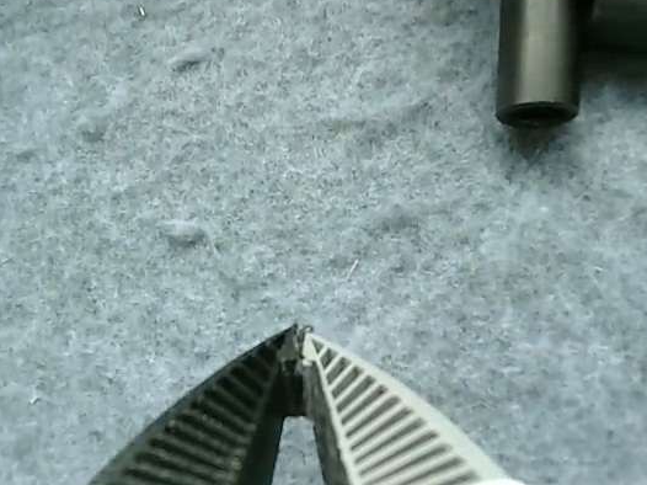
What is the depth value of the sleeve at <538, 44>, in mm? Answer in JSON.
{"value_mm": 121}
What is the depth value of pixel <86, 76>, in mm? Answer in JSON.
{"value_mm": 174}
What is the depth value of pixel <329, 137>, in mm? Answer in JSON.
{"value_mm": 148}
